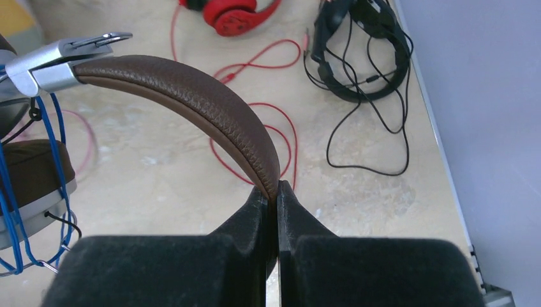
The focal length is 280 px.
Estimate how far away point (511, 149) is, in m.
0.413
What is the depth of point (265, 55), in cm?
47.8
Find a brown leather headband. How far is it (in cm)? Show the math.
Pixel: (154, 78)
Edge pixels: (112, 57), (279, 164)
Size in pixels = √((279 − 112)² + (164 − 57)²) = 198 px
Physical size ≈ 7.7 cm
Distance from the camera = focal length × physical size / size in pixels = 280 × 7.7 / 198 = 10.9 cm
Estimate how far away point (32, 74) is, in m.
0.102
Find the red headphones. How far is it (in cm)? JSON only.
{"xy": [231, 16], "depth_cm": 41.0}
